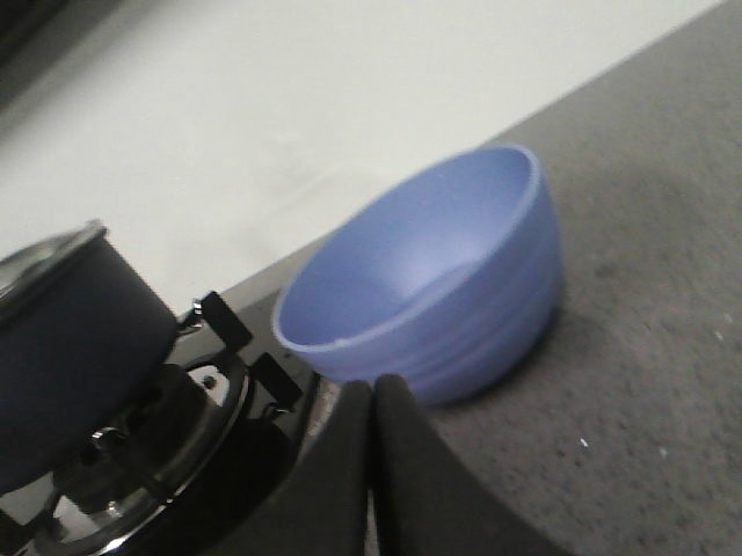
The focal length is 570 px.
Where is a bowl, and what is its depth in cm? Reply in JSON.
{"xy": [426, 306], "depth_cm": 20.2}
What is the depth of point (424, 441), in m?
0.086
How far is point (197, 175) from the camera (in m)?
0.602
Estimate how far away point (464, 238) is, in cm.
31.4
